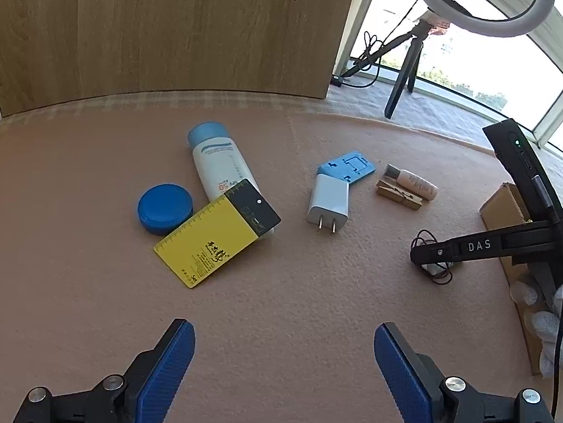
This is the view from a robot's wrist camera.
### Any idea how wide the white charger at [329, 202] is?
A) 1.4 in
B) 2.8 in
A) 1.4 in

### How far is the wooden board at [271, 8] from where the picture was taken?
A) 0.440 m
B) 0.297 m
B) 0.297 m

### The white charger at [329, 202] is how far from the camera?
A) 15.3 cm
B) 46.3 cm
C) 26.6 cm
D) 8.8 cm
C) 26.6 cm

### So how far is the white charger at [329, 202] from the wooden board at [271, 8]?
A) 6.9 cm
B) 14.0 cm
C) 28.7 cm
C) 28.7 cm

